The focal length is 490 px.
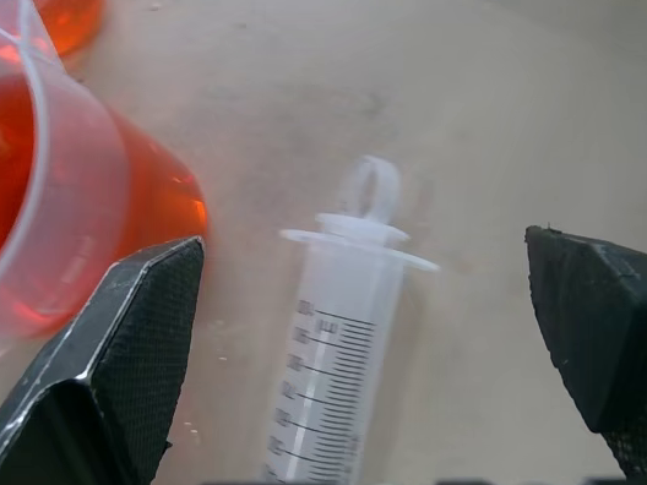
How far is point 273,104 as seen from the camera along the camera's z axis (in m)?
0.204

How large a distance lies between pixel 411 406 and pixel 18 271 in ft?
0.410

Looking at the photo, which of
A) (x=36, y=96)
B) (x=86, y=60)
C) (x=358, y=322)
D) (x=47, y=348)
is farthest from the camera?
(x=86, y=60)

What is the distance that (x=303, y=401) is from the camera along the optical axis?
0.163 m

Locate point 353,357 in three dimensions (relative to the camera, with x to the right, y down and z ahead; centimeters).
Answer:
(1.0, 3.7, 16.0)

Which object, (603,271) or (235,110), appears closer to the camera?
(603,271)

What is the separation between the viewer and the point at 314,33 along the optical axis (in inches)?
8.10

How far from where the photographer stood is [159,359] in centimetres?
7.6

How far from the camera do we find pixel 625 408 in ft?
0.229

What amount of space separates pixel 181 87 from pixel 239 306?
101 mm

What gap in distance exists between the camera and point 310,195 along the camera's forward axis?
19.4 cm

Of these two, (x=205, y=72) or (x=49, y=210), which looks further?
(x=205, y=72)

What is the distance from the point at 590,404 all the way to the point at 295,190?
0.137 meters

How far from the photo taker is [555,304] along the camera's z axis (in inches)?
3.49

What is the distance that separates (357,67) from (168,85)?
8.4 centimetres

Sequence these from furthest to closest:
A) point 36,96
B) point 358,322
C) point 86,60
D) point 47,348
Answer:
point 86,60
point 358,322
point 36,96
point 47,348

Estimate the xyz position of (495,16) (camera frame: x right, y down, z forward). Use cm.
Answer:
(7.1, -9.3, 19.7)

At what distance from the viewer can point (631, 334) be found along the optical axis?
0.068 metres

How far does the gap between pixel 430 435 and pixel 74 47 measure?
224 millimetres

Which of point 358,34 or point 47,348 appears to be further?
point 358,34

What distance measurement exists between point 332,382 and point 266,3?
162mm

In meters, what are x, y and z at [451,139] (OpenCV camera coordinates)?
(0.049, -0.040, 0.185)

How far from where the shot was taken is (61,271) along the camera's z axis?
129mm
